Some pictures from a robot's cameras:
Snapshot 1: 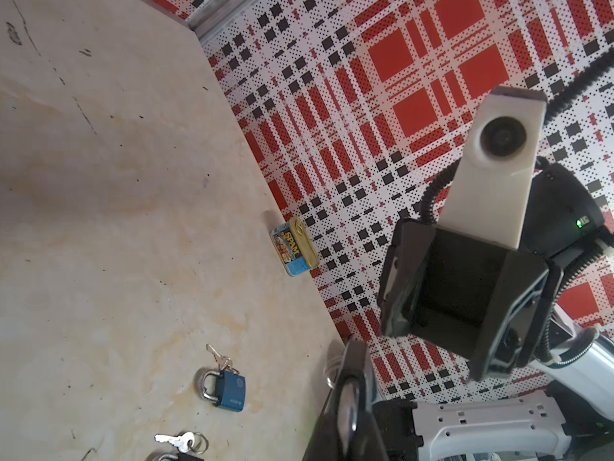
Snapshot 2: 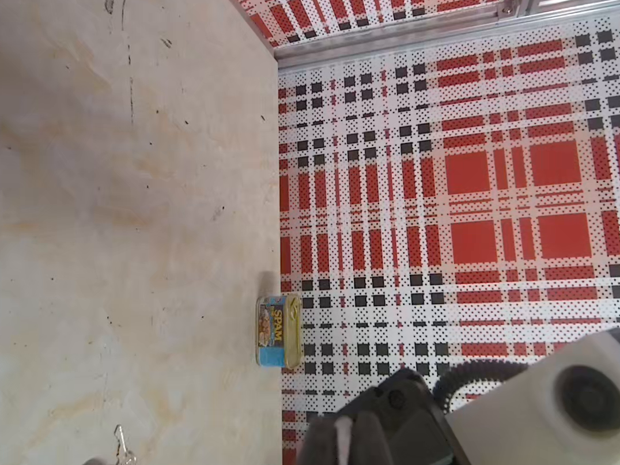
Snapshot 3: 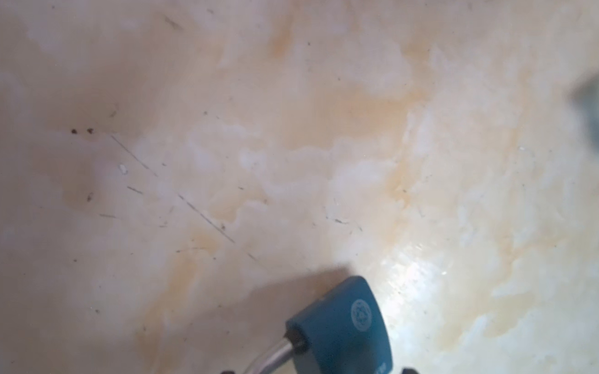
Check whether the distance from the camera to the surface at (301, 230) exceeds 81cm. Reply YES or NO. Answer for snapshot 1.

NO

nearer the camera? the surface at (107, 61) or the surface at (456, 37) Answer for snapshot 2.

surface at (107, 61)

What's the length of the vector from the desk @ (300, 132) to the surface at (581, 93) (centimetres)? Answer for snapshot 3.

13.2

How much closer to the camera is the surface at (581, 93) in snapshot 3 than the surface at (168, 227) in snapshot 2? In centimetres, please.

28.1

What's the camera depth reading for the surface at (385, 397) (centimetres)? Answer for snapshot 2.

17.8

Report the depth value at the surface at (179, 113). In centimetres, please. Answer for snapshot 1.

53.8

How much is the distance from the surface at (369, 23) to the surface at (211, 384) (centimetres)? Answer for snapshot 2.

61.6

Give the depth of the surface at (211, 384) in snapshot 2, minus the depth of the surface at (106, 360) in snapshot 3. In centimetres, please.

36.5

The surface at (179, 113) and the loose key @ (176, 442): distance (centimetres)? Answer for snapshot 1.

42.9

